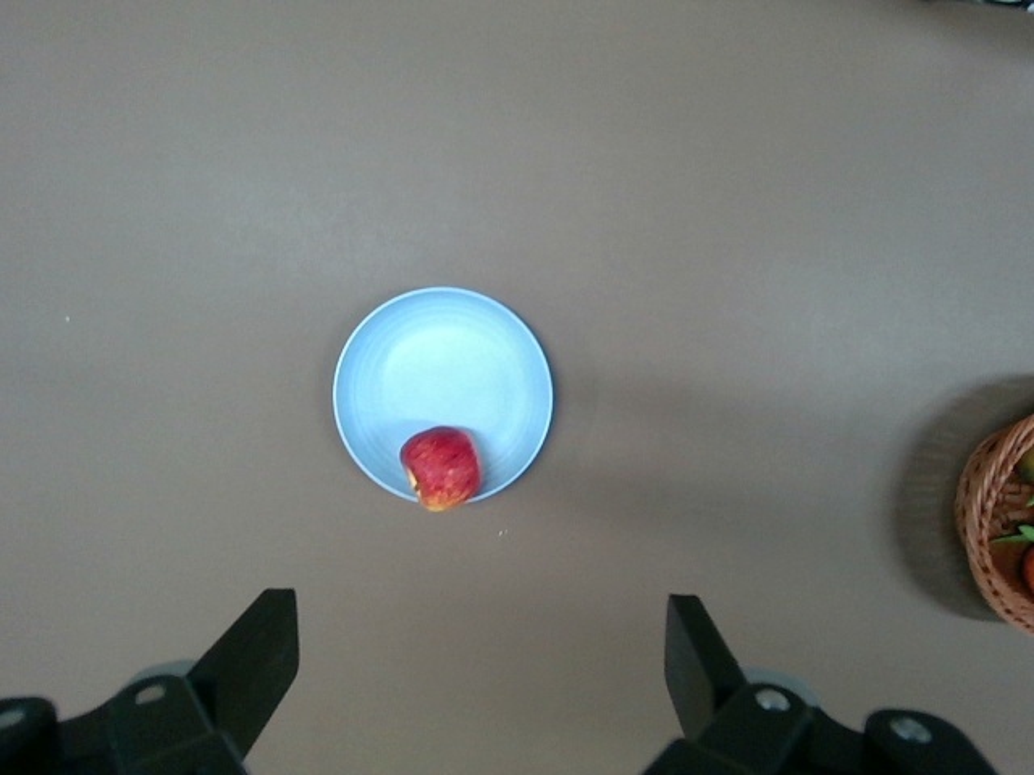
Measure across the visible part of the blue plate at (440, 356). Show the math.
Actual size ≈ 20.0 cm
Opposite edges: (333, 394), (551, 394)
Apparent size = 551 − 333 = 218 px
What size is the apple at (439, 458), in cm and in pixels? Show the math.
Actual size ≈ 6.9 cm
Opposite edges: (428, 430), (457, 504)
Apparent size = √((457 − 428)² + (504 − 430)²) = 79 px
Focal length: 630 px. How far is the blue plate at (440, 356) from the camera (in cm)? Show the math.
Depth = focal length × actual size ÷ apparent size = 630 × 20.0 ÷ 218 = 57.8 cm
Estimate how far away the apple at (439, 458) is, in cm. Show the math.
Depth = focal length × actual size ÷ apparent size = 630 × 6.9 ÷ 79 = 55.0 cm
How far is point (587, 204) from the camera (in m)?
0.575
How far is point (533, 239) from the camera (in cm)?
57.9
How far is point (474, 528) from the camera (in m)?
0.615
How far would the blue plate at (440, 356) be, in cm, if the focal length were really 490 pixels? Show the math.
Depth = focal length × actual size ÷ apparent size = 490 × 20.0 ÷ 218 = 45.0 cm
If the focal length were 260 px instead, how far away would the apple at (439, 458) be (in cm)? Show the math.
Depth = focal length × actual size ÷ apparent size = 260 × 6.9 ÷ 79 = 22.7 cm
